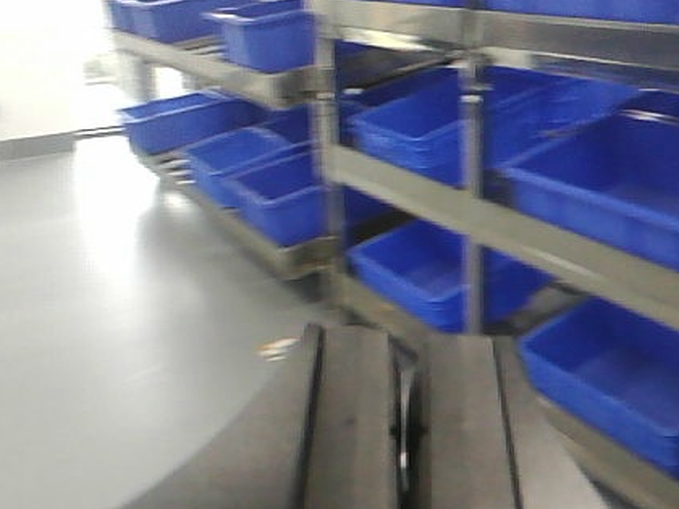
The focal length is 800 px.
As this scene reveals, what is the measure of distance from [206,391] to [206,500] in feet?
6.826

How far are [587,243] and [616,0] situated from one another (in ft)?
1.580

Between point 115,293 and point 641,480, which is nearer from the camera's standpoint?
point 641,480

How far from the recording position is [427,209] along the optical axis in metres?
1.978

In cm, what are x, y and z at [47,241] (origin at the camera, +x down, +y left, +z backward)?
(-5.4, 112.8, -320.0)

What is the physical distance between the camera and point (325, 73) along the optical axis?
7.470ft

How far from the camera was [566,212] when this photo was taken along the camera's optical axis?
1.555 metres

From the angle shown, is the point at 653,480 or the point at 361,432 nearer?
the point at 361,432

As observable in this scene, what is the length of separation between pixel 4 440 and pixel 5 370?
1.183 ft

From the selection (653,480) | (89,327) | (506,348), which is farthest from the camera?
(89,327)

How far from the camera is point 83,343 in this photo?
239.2 centimetres

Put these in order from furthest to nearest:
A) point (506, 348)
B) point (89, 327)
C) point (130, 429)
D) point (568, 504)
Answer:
1. point (89, 327)
2. point (130, 429)
3. point (506, 348)
4. point (568, 504)

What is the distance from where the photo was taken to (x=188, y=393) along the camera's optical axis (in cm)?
210.0

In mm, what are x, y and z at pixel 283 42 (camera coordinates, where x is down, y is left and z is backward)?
(-664, 173, -2483)

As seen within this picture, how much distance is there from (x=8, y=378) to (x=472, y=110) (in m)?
1.422

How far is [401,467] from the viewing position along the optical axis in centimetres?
8.7

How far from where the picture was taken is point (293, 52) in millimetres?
2501

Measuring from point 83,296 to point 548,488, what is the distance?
2756 millimetres

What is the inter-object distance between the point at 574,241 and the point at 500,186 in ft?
0.794

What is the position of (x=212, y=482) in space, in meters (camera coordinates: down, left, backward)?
(0.022, 0.012, -0.080)

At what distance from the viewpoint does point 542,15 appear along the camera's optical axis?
4.587 feet

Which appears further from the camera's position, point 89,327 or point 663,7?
point 89,327

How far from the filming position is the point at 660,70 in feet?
4.119
